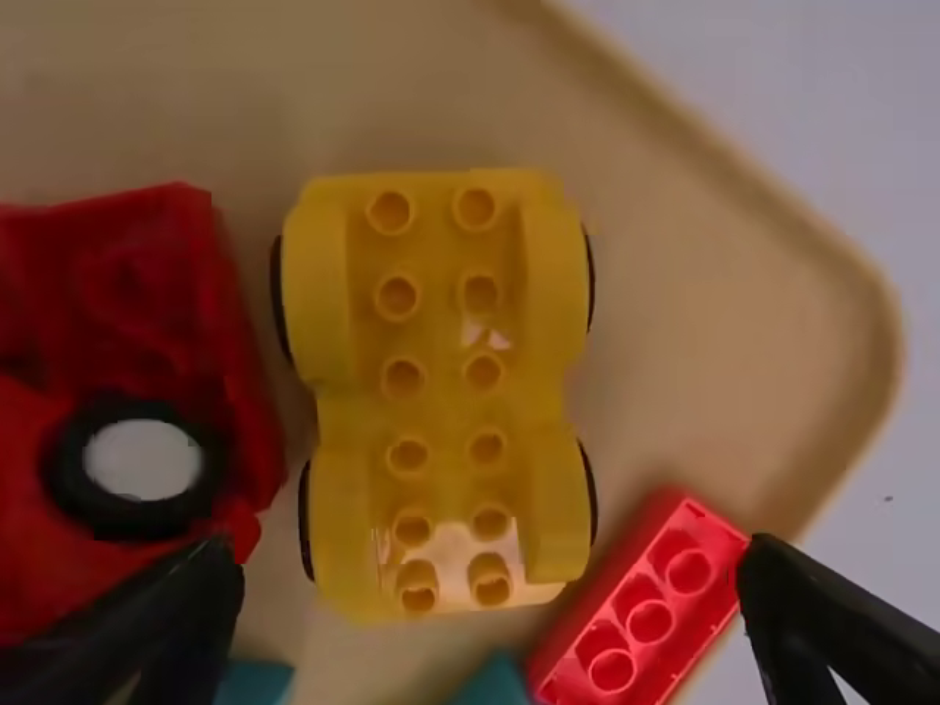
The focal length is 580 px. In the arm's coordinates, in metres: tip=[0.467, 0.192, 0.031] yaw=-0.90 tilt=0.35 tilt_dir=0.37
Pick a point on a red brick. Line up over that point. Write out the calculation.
Red brick: at (641, 602)
Where the gripper would land: (471, 505)
Gap right in the picture: about 0.044 m
Gap up in the picture: about -0.033 m
Picture right, in the arm's axes = (cos(yaw), sin(yaw)) = (cos(-0.90), sin(-0.90)) = (0.622, -0.783)
Picture up, in the arm's axes = (-sin(yaw), cos(yaw)) = (0.783, 0.622)
Move = gap right * picture right + gap up * picture up = 0.044 * (0.622, -0.783) + (-0.033) * (0.783, 0.622) = (0.002, -0.055) m
Target = tip + move = (0.467, 0.192) + (0.002, -0.055) = (0.469, 0.137) m
Distance to move = sqrt(0.002^2 + (-0.055)^2) = 0.055 m
Already lined up (within 0.02 m)? 0.055 >= 0.02, so no
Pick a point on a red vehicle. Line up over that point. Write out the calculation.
Red vehicle: at (132, 381)
Where the gripper would land: (471, 505)
Gap right in the picture: about -0.065 m
Gap up in the picture: about 0.029 m
Picture right, in the arm's axes = (cos(yaw), sin(yaw)) = (cos(-0.90), sin(-0.90)) = (0.622, -0.783)
Picture up, in the arm's axes = (-sin(yaw), cos(yaw)) = (0.783, 0.622)
Move = gap right * picture right + gap up * picture up = -0.065 * (0.622, -0.783) + 0.029 * (0.783, 0.622) = (-0.018, 0.069) m
Target = tip + move = (0.467, 0.192) + (-0.018, 0.069) = (0.449, 0.261) m
Distance to move = sqrt((-0.018)^2 + 0.069^2) = 0.071 m
Already lined up (within 0.02 m)? 0.071 >= 0.02, so no
